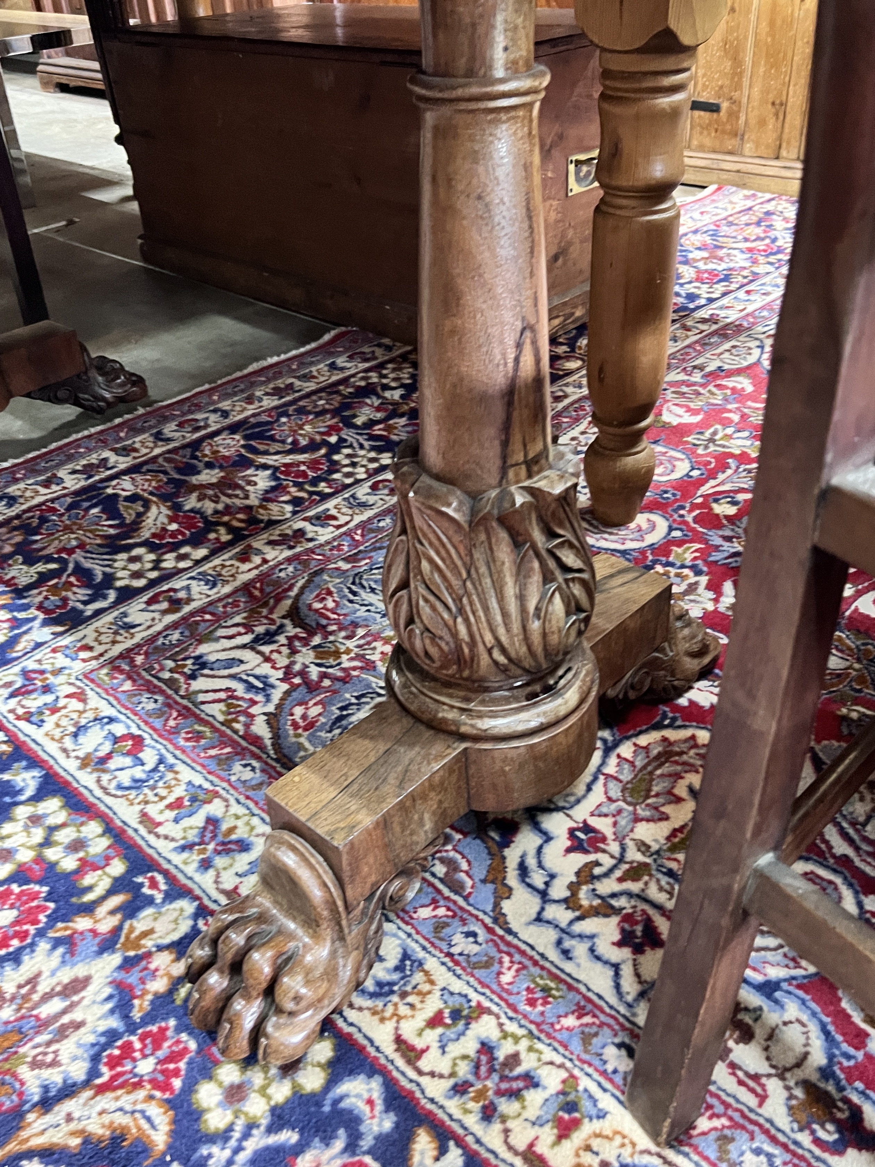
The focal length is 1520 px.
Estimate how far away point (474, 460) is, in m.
0.953
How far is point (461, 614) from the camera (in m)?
0.972
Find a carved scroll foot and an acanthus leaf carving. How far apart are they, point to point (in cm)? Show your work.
Carved scroll foot: pixel (288, 952), depth ≈ 96.3 cm
Acanthus leaf carving: pixel (489, 574), depth ≈ 96.0 cm
Gap in the image plane ≈ 27.1 cm
Depth gap = 96.3 - 96.0 = 0.3 cm
Total distance = sqrt(gap in the image plane^2 + depth gap^2) = sqrt(27.1^2 + 0.3^2) = 27.1 cm
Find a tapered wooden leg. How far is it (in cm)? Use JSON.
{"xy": [734, 846], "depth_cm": 80.5}
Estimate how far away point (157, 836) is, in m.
1.127
